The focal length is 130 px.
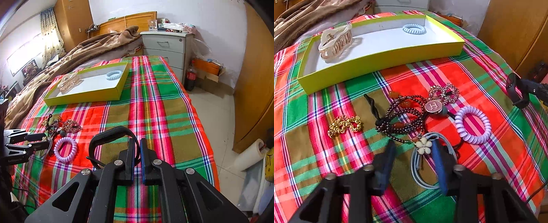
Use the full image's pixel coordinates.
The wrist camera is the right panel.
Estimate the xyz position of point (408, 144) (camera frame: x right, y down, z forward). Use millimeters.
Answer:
(-2, 34, 129)

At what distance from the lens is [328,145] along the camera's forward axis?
11.9cm

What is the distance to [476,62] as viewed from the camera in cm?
22.1

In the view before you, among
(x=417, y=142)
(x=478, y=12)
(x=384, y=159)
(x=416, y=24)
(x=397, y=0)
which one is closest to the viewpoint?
(x=384, y=159)

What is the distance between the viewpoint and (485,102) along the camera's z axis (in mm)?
172

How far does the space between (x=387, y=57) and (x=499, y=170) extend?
0.686 feet

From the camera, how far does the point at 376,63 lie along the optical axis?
0.551 ft

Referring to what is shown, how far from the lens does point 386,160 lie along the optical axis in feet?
0.289

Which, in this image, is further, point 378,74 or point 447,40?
point 447,40

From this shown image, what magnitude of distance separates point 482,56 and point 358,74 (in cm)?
25.5

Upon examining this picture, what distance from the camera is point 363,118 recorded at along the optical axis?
140 mm

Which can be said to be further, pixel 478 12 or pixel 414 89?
pixel 478 12

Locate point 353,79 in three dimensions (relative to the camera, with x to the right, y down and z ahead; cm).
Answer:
(-8.3, -4.5, 16.7)

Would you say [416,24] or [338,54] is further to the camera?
[416,24]

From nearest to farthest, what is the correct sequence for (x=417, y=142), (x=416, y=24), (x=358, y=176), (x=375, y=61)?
(x=358, y=176), (x=417, y=142), (x=375, y=61), (x=416, y=24)

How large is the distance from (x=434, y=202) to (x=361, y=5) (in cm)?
97.3

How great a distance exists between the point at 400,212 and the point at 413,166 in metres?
0.048

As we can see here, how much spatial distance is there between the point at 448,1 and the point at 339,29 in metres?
1.156

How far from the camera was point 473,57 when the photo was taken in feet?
0.752

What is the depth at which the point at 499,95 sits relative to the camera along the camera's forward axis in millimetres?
184

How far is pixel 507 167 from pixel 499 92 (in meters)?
0.129

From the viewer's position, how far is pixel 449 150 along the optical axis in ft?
0.392

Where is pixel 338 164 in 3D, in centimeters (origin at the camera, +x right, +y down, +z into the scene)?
(-7.5, 5.5, 11.0)
